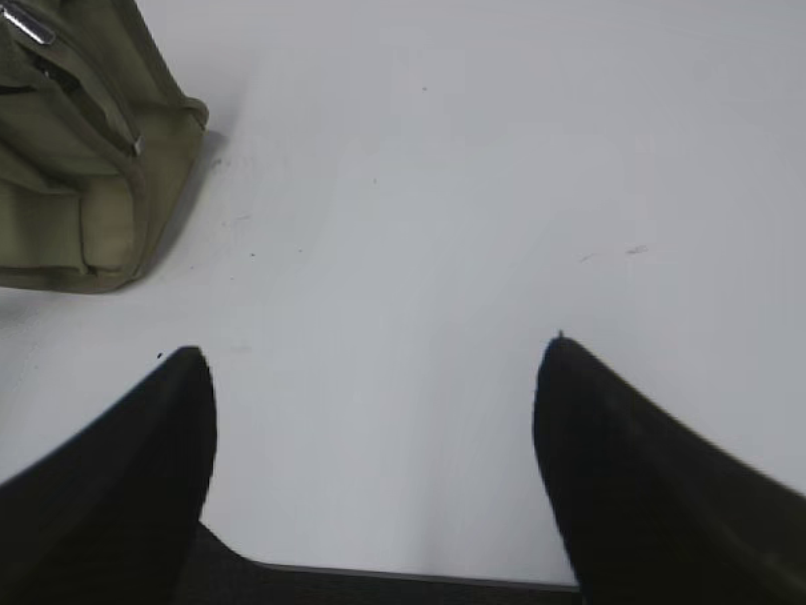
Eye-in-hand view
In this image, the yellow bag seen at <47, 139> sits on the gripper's left.
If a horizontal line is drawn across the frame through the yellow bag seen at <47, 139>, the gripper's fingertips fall below it.
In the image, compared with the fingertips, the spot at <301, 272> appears higher.
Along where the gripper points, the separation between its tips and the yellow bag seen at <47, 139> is 25.6 cm.
